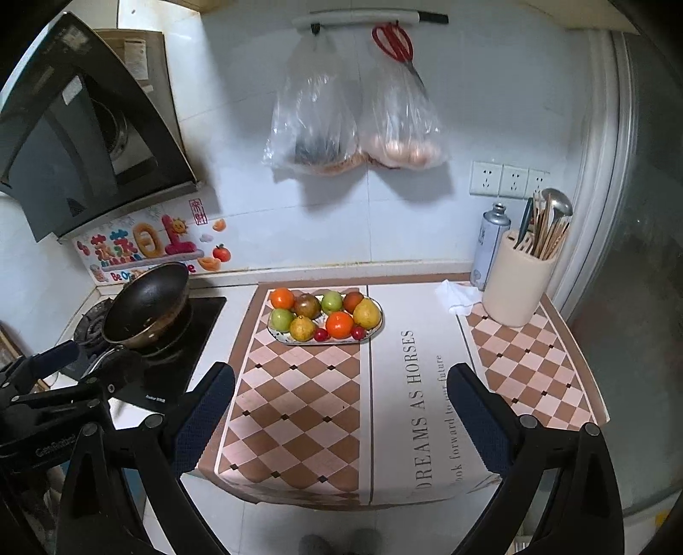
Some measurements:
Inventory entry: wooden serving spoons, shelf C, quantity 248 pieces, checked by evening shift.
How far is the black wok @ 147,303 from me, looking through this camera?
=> about 65.2 centimetres
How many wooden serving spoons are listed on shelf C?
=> 248 pieces
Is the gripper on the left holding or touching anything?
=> It appears to hold the wok's handle.
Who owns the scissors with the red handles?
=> The photo can't tell.
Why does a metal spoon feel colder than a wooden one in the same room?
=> Metal conducts heat away from your hand faster than wood does.
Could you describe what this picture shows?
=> A kitchen with a plate of fruit on a patterned tablecloth, a black wok over a stove on the left, utensils in a holder on the right, and plastic bags hanging on the tiled wall.
